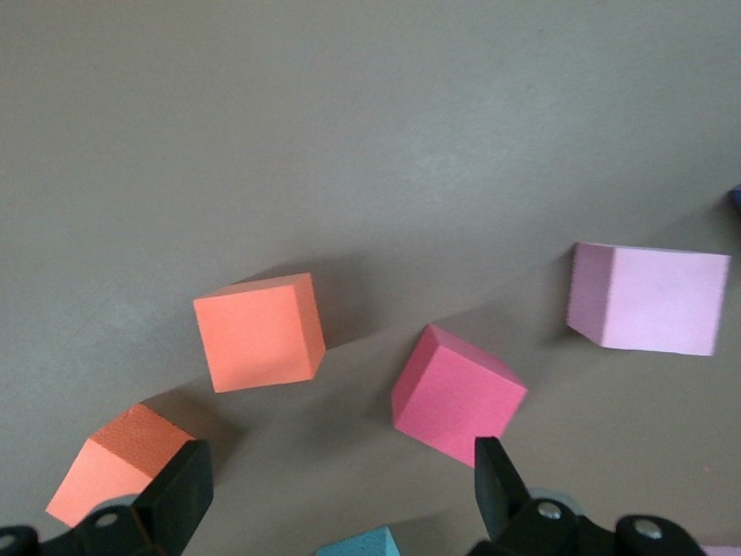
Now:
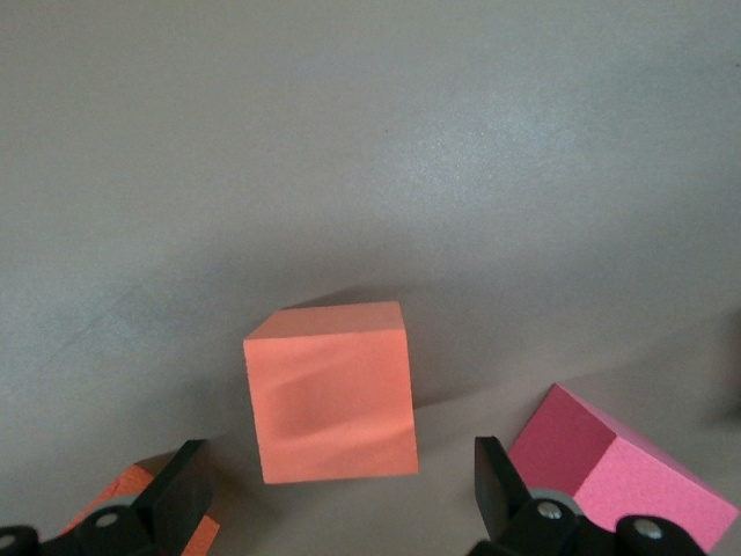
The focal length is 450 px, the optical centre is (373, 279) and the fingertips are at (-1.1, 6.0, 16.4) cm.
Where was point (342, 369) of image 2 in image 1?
[258, 314]
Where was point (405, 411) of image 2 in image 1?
[300, 338]
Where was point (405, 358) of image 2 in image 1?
[297, 304]
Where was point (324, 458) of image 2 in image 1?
[251, 372]
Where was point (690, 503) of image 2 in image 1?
[494, 387]
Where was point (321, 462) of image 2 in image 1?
[249, 375]
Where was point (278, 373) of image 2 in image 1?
[217, 320]
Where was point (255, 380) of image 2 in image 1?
[203, 326]
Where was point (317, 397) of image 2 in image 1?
[243, 334]
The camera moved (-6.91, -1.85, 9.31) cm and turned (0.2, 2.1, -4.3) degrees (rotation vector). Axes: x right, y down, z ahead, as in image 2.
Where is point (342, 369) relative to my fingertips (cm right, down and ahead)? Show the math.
Same point in image 1: (258, 314)
Lens distortion: small
Without the rotation = (258, 314) rotated by (-0.2, -2.1, 4.3) degrees = (238, 307)
Shift in x = 238 - 342 = -104 px
Pixels from centre = 238 - 373 = -135 px
Depth = (focal length × move right - pixels from centre × move ahead) / shift = (450 × (-6.91) - (-135) × 9.31) / (-104) = (-3109.5 - (-1256.85)) / (-104) = -1852.65 / (-104) = 17.8 cm
Right of the camera = (x - centre x) × depth / focal length = (342 - 373) × 17.8 / 450 = -1.2 cm
Down from the camera = (y - centre y) × depth / focal length = (369 - 279) × 17.8 / 450 = 3.6 cm
From the fingertips = (right, down, depth) - fingertips = (-1.2, 3.6, 17.8) - (-1.1, 6.0, 16.4) = (-0.1, -2.4, 1.4) cm
Would the fingertips close on that exact spot? no
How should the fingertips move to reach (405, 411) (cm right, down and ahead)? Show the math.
Same point in image 1: (300, 338)
Lens distortion: small
Without the rotation = (300, 338) rotated by (-0.2, -2.1, 4.3) degrees = (279, 334)
Shift in x = 279 - 405 = -126 px
Pixels from centre = 279 - 373 = -94 px
Depth = (focal length × move right - pixels from centre × move ahead) / shift = (450 × (-6.91) - (-94) × 9.31) / (-126) = (-3109.5 - (-875.14)) / (-126) = -2234.36 / (-126) = 17.7 cm
Right of the camera = (x - centre x) × depth / focal length = (405 - 373) × 17.7 / 450 = 1.3 cm
Down from the camera = (y - centre y) × depth / focal length = (411 - 279) × 17.7 / 450 = 5.2 cm
From the fingertips = (right, down, depth) - fingertips = (1.3, 5.2, 17.7) - (-1.1, 6.0, 16.4) = (2.4, -0.8, 1.3) cm
Would the fingertips close on that exact spot? maybe
